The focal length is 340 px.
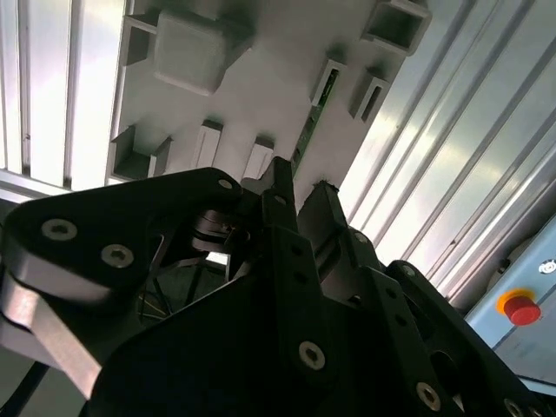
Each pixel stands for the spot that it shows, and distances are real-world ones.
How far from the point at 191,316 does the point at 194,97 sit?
24.7cm

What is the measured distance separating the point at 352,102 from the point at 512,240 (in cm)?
23.2

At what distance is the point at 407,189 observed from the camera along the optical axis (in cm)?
33.1

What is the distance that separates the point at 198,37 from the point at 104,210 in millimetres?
91

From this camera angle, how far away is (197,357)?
0.062m

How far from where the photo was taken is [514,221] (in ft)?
1.137

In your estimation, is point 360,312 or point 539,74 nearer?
point 360,312

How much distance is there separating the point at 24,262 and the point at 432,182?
329mm

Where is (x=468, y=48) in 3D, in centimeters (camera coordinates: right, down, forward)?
(15.0, -12.4, 26.6)

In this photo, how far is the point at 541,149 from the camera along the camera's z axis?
306 mm

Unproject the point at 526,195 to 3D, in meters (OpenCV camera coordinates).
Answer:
(0.242, -0.011, 0.329)

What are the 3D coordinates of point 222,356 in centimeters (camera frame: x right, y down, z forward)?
(-1.0, 2.8, 6.4)

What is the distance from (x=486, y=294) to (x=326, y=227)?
12.47 inches

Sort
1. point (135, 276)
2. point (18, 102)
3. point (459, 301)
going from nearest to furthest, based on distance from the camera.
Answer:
1. point (135, 276)
2. point (18, 102)
3. point (459, 301)

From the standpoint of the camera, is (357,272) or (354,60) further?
(354,60)

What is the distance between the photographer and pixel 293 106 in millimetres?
284

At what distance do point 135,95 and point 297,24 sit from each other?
14.3cm

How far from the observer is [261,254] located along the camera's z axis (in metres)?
0.093

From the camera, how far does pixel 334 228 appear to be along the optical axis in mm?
124

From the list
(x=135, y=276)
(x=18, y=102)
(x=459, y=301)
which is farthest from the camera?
(x=459, y=301)

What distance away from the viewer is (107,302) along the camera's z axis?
0.213ft

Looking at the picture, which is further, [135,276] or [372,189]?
[372,189]

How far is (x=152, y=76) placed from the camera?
0.275m
